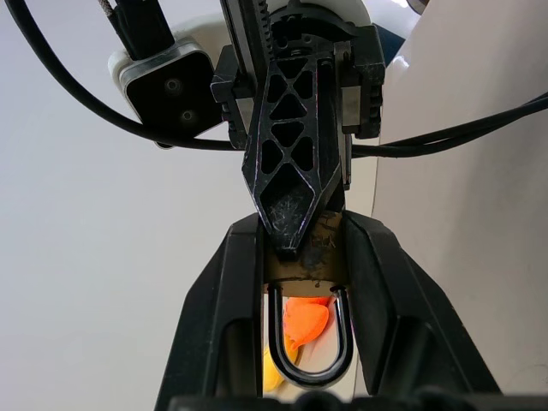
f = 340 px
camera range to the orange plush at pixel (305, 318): 442mm.
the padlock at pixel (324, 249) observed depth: 87mm.
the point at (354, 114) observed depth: 130mm.
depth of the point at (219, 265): 72mm.
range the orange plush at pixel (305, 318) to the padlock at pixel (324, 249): 383mm.
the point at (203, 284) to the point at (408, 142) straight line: 140mm.
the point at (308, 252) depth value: 85mm.
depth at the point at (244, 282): 66mm.
